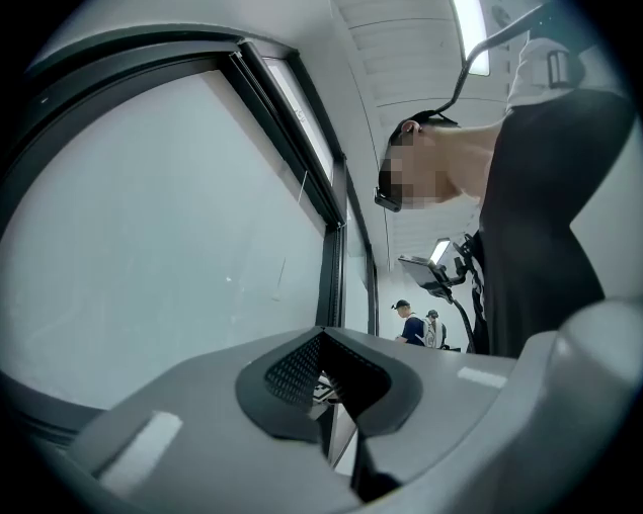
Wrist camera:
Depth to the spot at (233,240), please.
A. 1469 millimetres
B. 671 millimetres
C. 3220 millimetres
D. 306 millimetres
D
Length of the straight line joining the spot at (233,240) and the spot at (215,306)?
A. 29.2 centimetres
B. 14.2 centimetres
B
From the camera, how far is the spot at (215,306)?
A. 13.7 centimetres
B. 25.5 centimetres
B
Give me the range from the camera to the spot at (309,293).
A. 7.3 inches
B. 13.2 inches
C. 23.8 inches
C
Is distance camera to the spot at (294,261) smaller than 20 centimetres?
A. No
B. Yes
A
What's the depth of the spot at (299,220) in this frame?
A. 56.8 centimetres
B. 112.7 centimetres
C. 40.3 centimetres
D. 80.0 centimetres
A
